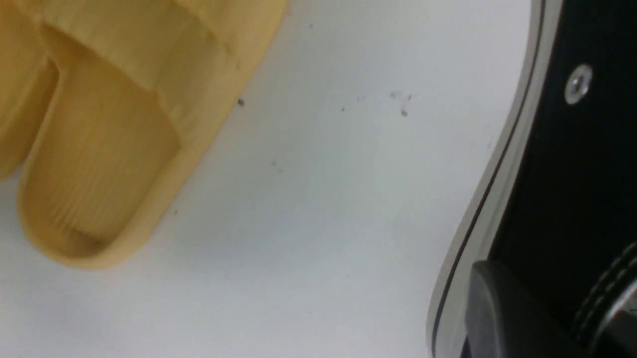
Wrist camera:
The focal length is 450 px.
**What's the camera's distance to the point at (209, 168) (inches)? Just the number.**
11.4

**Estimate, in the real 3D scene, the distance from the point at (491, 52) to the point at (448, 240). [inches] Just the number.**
4.6

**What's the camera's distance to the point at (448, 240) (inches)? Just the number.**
11.0

